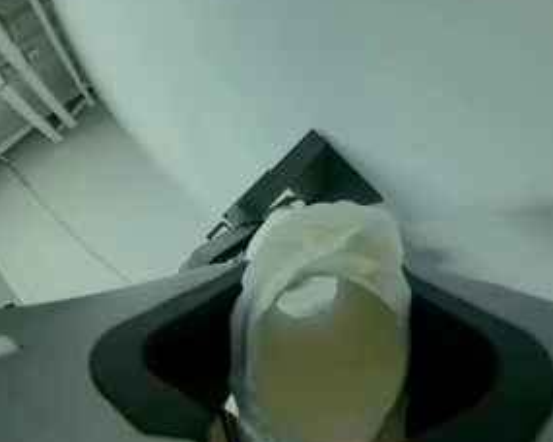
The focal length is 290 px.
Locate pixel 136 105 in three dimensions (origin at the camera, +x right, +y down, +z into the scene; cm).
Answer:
(-47.3, -34.9, 89.5)

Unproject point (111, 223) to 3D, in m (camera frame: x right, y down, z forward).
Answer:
(-1.283, 0.077, 2.281)

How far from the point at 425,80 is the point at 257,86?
6.81 inches

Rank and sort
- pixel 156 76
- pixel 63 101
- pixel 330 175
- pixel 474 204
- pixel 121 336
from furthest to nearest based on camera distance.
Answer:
pixel 63 101 → pixel 156 76 → pixel 330 175 → pixel 474 204 → pixel 121 336

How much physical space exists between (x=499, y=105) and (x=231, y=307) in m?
0.15

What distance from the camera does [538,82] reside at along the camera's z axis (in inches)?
3.40

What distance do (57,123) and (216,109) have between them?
8.103 feet

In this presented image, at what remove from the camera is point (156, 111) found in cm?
72.4

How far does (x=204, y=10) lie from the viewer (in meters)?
0.22

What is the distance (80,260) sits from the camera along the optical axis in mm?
2241

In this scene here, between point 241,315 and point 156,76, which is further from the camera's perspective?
point 156,76

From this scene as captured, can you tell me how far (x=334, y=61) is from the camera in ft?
0.54

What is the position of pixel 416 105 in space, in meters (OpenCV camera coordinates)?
(0.081, -0.064, 0.148)

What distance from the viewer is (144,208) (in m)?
2.31

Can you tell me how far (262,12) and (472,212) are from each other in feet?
0.70

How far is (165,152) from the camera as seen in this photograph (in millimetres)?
1132

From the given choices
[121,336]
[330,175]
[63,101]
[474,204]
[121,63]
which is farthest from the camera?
[63,101]

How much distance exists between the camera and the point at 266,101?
270mm

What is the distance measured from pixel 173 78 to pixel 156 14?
0.12 m

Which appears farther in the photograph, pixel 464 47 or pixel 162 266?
pixel 162 266

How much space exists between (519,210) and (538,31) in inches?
4.68

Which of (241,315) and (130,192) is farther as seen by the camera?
(130,192)

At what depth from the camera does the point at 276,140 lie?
1.058 feet
